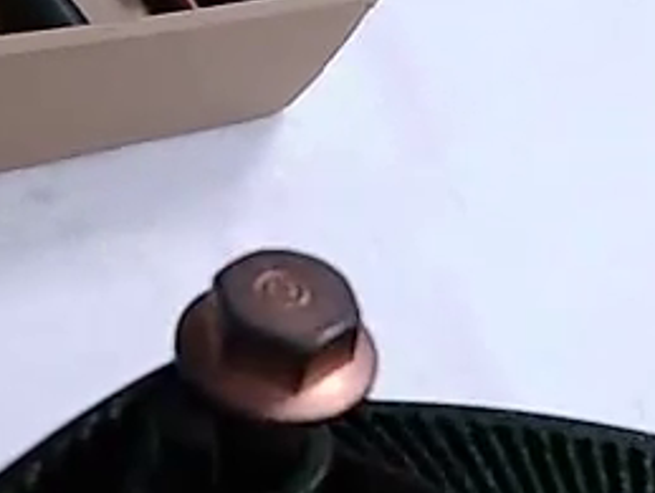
### How far does the camera sit from the point at x=56, y=380 (mm)? Return JSON.
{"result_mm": 305}

### From the camera's point of view, is the copper bolt at x=276, y=329 or the point at x=421, y=145 farther away? Return JSON.
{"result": "point at x=421, y=145"}

### Does the camera see the point at x=211, y=388 from a shorter distance than the point at x=421, y=31? Return JSON.
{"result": true}

### Quick one: depth of the upright sleeve at x=246, y=481 (mm)? Return JSON.
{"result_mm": 120}

